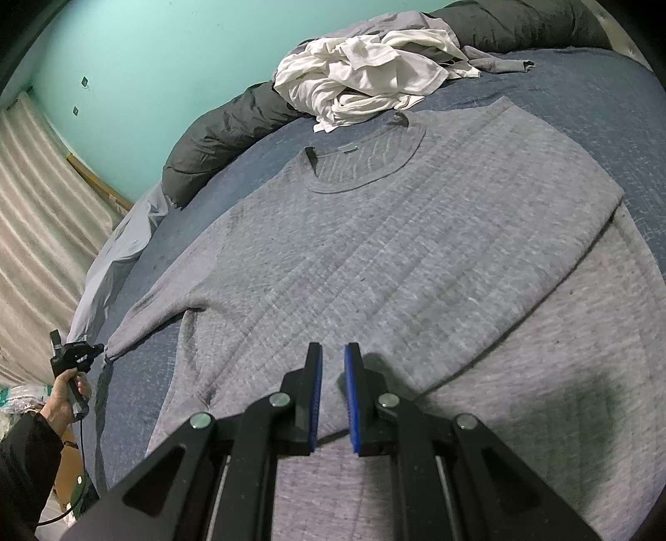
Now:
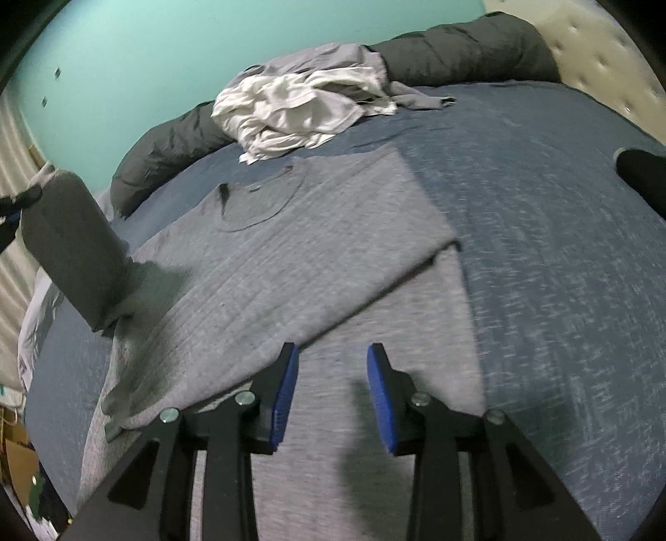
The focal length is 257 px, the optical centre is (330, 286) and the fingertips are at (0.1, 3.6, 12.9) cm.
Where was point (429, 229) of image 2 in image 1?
[602, 183]
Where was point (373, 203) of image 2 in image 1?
[526, 153]
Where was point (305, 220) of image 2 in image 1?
[450, 170]
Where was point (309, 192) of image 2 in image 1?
[438, 142]
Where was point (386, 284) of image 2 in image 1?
[590, 240]
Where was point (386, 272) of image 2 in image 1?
[586, 226]
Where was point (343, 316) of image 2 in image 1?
[556, 282]
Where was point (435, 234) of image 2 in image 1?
[610, 188]
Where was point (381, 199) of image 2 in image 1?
[534, 149]
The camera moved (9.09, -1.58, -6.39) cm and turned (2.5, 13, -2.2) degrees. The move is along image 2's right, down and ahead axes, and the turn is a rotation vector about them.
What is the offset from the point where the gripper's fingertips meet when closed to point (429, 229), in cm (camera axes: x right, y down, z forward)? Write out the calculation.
Match in image 1: (602, 183)
Lens distortion: too large to triangulate
Depth: about 20.1 cm
Right of the camera: about 8.3 cm
Down from the camera: about -4.7 cm
Offset = (right, down, depth) - fingertips = (8.3, -4.7, 20.1) - (0.1, 3.6, 12.9) = (8.2, -8.3, 7.2) cm
Between the fingers? no
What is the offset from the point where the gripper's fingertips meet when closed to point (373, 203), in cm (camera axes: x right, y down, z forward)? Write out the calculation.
Match in image 1: (526, 153)
Lens distortion: too large to triangulate
Depth: about 25.1 cm
Right of the camera: about 4.4 cm
Down from the camera: about -8.5 cm
Offset = (right, down, depth) - fingertips = (4.4, -8.5, 25.1) - (0.1, 3.6, 12.9) = (4.3, -12.1, 12.2) cm
Between the fingers? no
